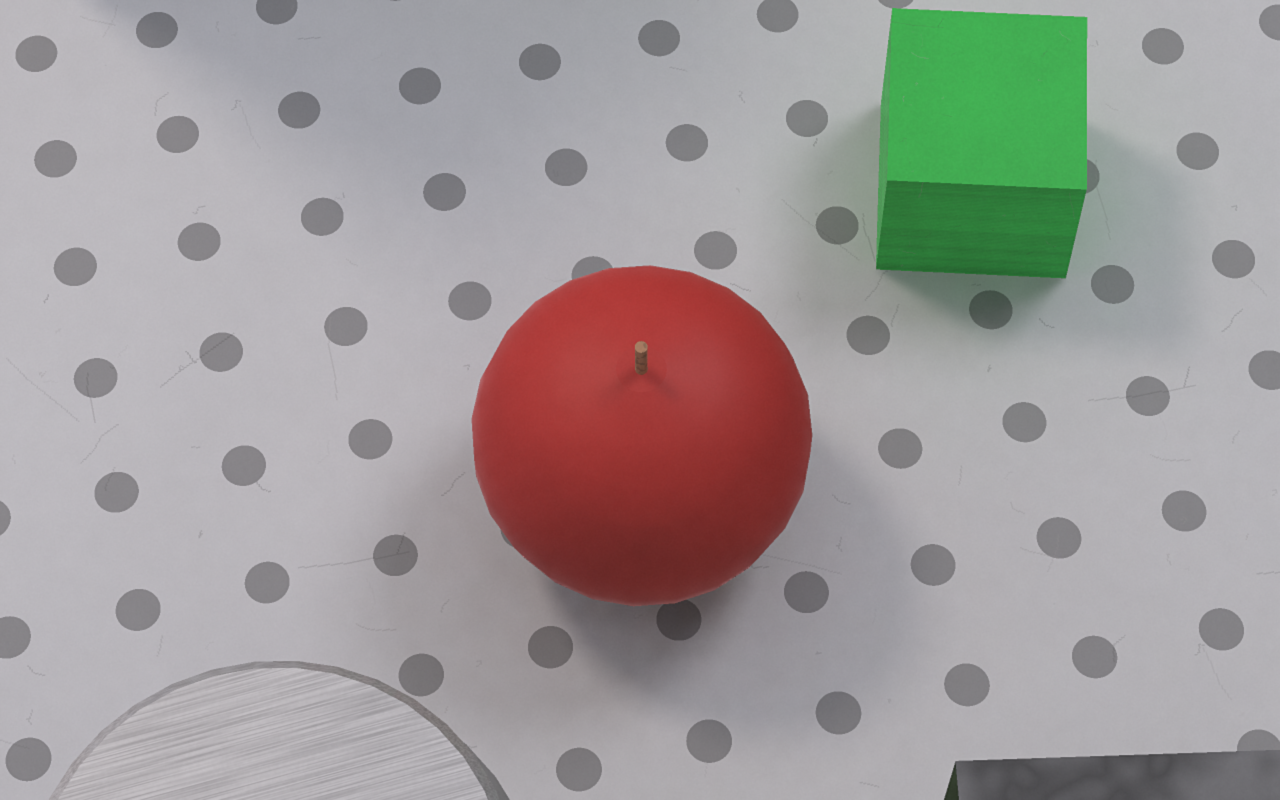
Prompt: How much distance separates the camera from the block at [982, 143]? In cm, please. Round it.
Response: Approximately 76 centimetres

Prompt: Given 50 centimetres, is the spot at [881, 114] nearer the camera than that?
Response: No

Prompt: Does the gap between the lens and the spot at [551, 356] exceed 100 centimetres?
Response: No

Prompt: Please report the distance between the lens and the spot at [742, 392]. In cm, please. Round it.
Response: Approximately 72 centimetres

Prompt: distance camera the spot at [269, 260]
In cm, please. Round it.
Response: Approximately 80 centimetres

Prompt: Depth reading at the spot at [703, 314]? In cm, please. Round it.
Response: Approximately 72 centimetres

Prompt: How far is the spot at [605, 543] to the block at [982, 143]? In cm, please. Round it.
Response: Approximately 12 centimetres

